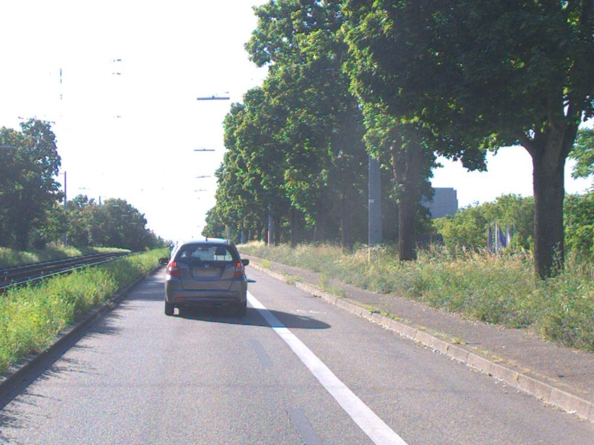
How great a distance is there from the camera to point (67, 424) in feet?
25.6

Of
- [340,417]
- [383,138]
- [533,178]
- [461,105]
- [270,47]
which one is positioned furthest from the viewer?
[270,47]

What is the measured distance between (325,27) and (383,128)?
13.0 meters

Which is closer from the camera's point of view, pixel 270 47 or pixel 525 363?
pixel 525 363

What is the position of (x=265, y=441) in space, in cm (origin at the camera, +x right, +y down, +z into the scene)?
(-24, 160, 735)

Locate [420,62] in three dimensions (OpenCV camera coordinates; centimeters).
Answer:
(225, -282, 1794)

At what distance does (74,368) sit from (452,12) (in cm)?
1110

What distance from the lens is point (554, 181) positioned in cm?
1904

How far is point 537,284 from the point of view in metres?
17.5

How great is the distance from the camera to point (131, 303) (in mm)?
21812

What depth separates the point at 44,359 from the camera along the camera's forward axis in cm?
1131

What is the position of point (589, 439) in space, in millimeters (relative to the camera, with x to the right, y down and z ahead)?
(2340, 1668, 7912)

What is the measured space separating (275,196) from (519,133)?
46037 millimetres

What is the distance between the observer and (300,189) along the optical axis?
182 feet

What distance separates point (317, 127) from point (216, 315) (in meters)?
26.6

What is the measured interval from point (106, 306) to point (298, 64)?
28622 millimetres

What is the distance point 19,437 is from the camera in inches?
285

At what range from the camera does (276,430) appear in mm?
7736

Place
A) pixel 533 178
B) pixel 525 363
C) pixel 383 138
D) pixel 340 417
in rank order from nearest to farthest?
pixel 340 417, pixel 525 363, pixel 533 178, pixel 383 138

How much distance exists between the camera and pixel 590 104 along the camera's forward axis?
16.8m

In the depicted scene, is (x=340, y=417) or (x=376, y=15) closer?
(x=340, y=417)

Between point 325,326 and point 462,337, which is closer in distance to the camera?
point 462,337

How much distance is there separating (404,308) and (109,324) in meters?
6.49
